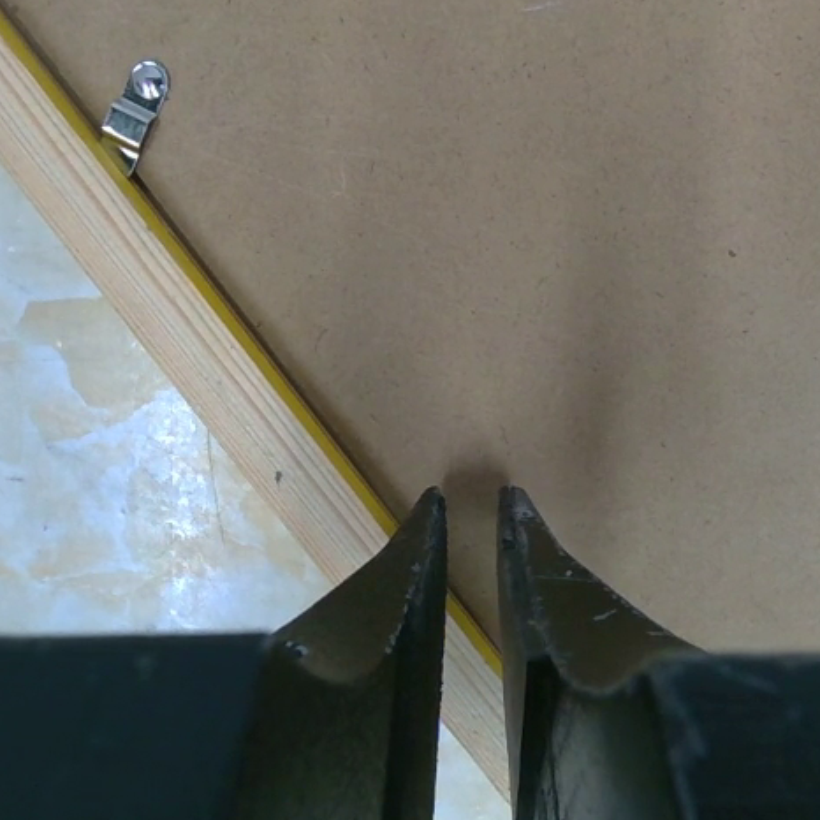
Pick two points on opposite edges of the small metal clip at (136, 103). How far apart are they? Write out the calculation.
Actual size ≈ 1.9 cm
Edge pixels: (114, 154), (156, 61)
Size in pixels = √((156 − 114)² + (154 − 61)²) = 102 px
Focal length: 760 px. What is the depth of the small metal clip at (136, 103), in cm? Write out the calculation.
Depth = focal length × actual size ÷ size in pixels = 760 × 1.9 ÷ 102 = 14.2 cm
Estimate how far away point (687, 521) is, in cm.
15.8
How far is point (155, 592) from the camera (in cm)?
16.8
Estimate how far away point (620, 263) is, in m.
0.149
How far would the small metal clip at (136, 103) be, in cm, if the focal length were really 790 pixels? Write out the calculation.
Depth = focal length × actual size ÷ size in pixels = 790 × 1.9 ÷ 102 = 14.7 cm
